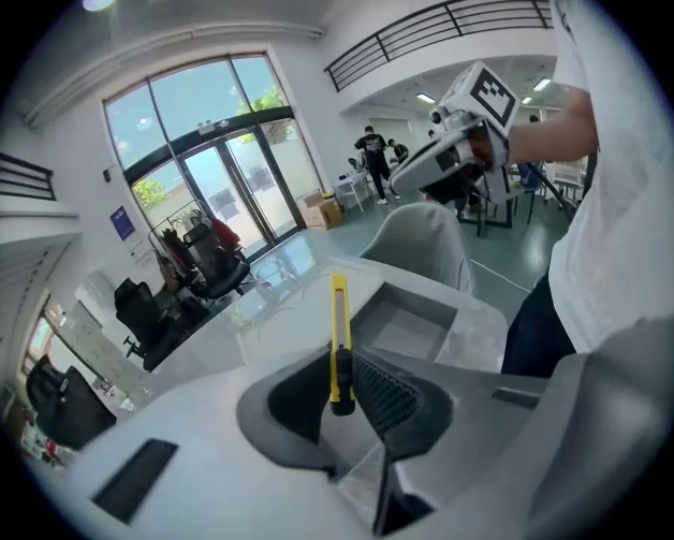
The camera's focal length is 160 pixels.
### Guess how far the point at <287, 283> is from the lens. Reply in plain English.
Depth: 381 mm.

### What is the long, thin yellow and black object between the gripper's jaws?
It is a utility knife with a yellow and black body.

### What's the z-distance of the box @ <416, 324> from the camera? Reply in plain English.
235 mm from the camera.

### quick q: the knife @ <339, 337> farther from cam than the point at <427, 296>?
no

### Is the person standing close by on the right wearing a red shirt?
No, the shirt is white.

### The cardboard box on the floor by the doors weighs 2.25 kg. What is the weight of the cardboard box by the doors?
2.25 kg

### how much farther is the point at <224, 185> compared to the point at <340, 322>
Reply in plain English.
2328 mm.

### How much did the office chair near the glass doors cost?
The photo can't show what the chair cost, so I can't tell.

